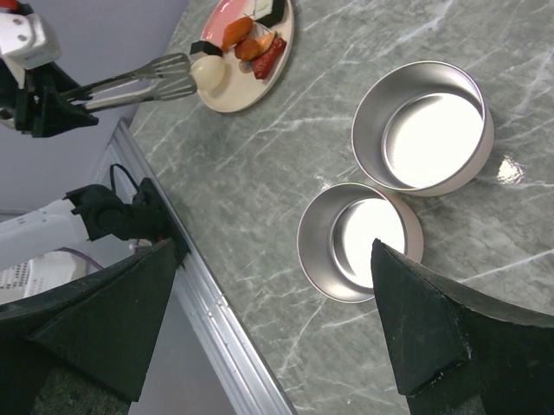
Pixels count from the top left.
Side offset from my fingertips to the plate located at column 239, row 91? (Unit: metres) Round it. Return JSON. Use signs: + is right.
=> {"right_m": -0.07}
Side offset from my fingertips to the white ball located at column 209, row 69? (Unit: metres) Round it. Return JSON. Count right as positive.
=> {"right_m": -0.11}
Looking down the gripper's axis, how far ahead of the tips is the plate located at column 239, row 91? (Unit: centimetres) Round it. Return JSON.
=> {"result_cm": 39}
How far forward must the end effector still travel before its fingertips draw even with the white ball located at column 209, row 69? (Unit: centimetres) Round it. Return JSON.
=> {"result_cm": 41}
